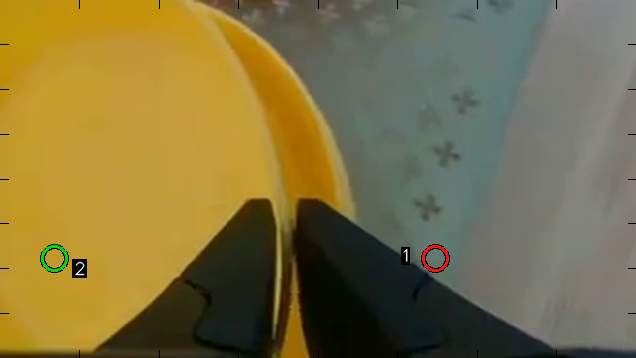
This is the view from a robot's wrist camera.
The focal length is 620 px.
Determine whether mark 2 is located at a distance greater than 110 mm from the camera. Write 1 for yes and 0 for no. 1
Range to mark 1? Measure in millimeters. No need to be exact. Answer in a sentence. Its depth is about 184 mm.
